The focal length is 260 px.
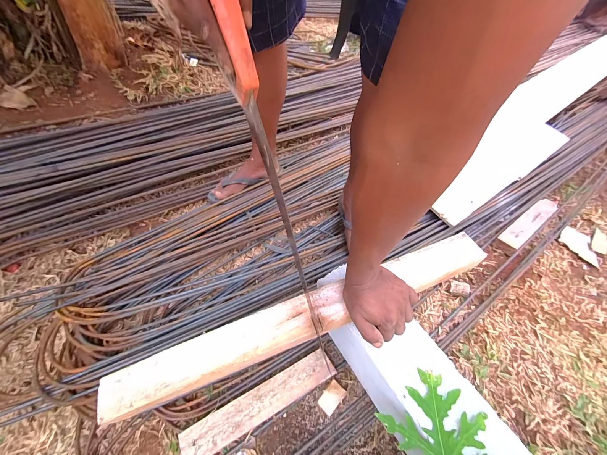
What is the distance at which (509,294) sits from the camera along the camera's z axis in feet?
2.296

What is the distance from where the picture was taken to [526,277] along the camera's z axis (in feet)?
2.408

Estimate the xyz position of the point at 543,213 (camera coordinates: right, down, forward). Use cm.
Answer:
(79.5, -4.7, 85.1)

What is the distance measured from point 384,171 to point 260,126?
171 mm

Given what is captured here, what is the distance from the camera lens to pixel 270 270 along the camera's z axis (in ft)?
2.308

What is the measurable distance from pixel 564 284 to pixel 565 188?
1.485 ft

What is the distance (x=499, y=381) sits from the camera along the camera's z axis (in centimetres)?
56.6

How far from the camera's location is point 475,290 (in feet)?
2.286

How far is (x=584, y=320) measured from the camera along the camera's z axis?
27.40 inches

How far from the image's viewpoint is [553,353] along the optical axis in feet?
2.026

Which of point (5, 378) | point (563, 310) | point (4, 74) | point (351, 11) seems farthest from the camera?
point (4, 74)

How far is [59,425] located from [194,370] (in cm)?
43.1

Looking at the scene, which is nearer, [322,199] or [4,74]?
[322,199]

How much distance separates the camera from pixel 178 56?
48.42 inches

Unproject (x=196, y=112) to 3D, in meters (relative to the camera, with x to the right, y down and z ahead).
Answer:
(-0.476, -0.510, 1.141)

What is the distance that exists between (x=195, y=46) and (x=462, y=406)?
66.42 inches

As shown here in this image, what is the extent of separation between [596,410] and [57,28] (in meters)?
1.994

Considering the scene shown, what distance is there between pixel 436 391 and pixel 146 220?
86.6 cm

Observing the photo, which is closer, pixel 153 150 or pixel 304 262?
pixel 304 262

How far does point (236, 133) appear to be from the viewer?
1017 mm

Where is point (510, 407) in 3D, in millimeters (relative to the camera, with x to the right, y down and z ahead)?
(435, 379, 540)

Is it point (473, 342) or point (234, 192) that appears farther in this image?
point (234, 192)

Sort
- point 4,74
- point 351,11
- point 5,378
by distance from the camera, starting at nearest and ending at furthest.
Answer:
point 351,11 → point 5,378 → point 4,74
